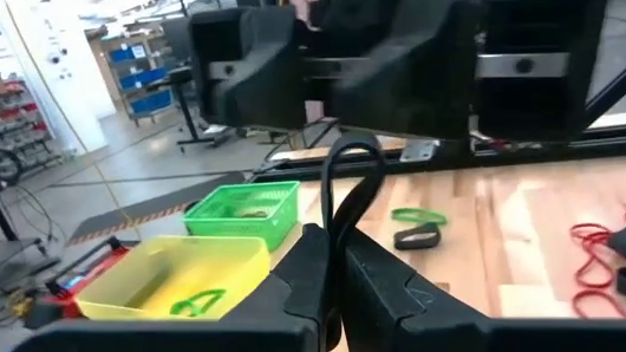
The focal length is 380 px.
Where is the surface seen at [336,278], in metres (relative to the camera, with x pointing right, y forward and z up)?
(0.005, 0.093, -0.025)

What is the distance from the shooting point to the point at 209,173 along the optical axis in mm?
3683

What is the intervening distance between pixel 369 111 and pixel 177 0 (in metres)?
5.597

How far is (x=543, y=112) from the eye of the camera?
0.164 metres

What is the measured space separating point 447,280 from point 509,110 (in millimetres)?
263

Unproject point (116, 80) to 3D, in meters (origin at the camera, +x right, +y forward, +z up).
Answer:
(-2.853, 5.392, 1.377)

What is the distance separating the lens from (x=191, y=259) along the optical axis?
0.476m

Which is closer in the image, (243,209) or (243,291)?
(243,291)

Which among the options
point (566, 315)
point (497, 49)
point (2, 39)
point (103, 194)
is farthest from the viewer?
point (2, 39)

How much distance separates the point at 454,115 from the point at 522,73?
32 mm

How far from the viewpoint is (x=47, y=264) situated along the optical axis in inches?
104.01

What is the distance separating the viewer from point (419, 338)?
51 millimetres

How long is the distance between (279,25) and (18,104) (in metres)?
6.161

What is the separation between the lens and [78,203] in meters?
3.737

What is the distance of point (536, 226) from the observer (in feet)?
1.444

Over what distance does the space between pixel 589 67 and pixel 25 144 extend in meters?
6.352

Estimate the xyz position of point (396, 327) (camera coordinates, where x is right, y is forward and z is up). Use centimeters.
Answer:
(1.3, 5.8, -2.3)

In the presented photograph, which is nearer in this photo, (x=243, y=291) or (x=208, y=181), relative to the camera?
(x=243, y=291)

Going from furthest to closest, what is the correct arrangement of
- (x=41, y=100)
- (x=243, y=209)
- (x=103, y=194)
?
(x=41, y=100) > (x=103, y=194) > (x=243, y=209)

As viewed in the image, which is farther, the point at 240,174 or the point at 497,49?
the point at 240,174

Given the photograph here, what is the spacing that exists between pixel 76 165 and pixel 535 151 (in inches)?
228.68

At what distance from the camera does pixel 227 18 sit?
188 mm

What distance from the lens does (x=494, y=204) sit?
50.2 centimetres
